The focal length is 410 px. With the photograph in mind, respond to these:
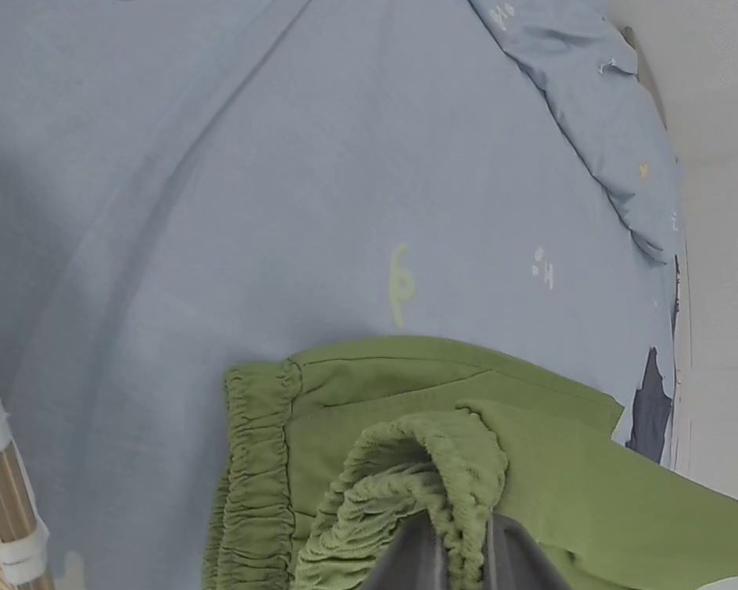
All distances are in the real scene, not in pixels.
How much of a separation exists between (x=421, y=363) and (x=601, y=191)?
506 millimetres

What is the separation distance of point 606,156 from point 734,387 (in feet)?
2.269

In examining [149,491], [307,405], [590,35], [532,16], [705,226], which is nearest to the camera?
[149,491]

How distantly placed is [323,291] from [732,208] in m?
1.251

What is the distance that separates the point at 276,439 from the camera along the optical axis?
17.3 centimetres

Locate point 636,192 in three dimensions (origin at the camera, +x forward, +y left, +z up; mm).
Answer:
(555, -426, 173)

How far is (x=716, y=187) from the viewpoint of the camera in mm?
908

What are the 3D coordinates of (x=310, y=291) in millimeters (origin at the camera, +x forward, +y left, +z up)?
(209, 30, 2)

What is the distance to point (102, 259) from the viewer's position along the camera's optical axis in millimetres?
148

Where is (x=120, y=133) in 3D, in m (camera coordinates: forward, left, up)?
(0.155, 0.106, 0.066)

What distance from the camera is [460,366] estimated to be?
0.260 metres

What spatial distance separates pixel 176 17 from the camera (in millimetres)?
172

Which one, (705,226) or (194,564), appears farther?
(705,226)

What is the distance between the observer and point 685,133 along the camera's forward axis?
3.692ft

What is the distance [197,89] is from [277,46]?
58 millimetres

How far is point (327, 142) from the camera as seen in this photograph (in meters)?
0.225

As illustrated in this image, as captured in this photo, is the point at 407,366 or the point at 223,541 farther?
the point at 407,366

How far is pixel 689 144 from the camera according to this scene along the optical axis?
108.8 cm

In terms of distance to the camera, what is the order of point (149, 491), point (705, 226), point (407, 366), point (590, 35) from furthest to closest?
point (705, 226) → point (590, 35) → point (407, 366) → point (149, 491)

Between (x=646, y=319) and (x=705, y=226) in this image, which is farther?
(x=705, y=226)

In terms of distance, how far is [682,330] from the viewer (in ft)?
2.808

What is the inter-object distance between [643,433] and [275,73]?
70.6cm

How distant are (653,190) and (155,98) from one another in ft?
2.367
